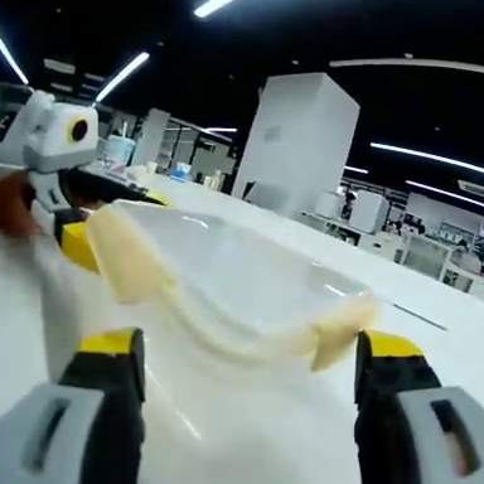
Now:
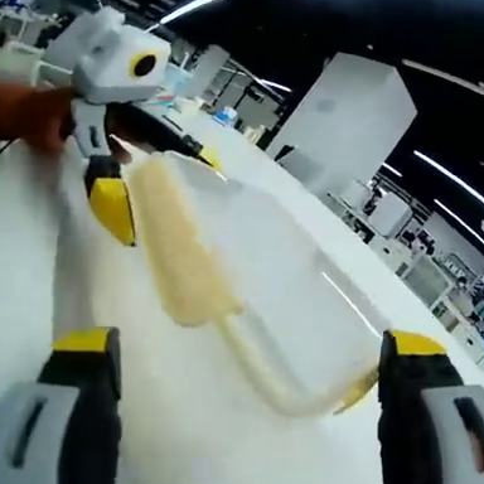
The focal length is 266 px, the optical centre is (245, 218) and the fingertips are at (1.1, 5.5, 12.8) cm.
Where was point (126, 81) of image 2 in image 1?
[68, 147]
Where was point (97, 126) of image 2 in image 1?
[54, 189]
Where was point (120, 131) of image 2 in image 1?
[77, 201]
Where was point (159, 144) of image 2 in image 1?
[109, 198]
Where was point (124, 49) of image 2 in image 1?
[59, 121]
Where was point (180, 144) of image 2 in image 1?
[127, 192]
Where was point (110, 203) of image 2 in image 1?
[79, 243]
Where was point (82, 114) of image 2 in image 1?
[39, 181]
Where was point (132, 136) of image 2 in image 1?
[88, 200]
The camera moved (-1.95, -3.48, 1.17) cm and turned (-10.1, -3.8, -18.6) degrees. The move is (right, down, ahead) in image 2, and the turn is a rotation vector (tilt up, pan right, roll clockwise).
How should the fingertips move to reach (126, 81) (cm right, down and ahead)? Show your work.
In image 1: (68, 147)
Lens distortion: too large to triangulate
Estimated depth: about 16.2 cm
Right of the camera: about -8.8 cm
Down from the camera: about -10.1 cm
From the fingertips = (right, down, depth) - fingertips = (-8.8, -10.1, 16.2) - (1.1, 5.5, 12.8) = (-9.9, -15.6, 3.4) cm
Would the fingertips close on that exact spot? no
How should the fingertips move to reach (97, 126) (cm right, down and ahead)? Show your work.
In image 1: (54, 189)
Lens distortion: too large to triangulate
Estimated depth: about 17.0 cm
Right of the camera: about -11.2 cm
Down from the camera: about -7.0 cm
From the fingertips = (right, down, depth) - fingertips = (-11.2, -7.0, 17.0) - (1.1, 5.5, 12.8) = (-12.3, -12.5, 4.2) cm
Would the fingertips close on that exact spot? no
